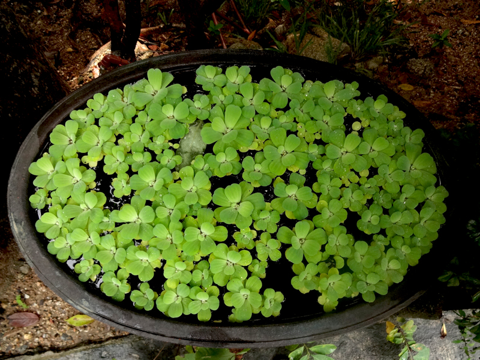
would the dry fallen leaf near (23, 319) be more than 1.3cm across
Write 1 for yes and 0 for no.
1

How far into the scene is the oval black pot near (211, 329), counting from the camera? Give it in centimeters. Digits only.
55.1

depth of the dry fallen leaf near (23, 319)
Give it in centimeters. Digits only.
78.6

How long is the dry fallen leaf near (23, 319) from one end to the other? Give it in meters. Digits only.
0.062

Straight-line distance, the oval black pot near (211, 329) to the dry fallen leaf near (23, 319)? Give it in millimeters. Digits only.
470

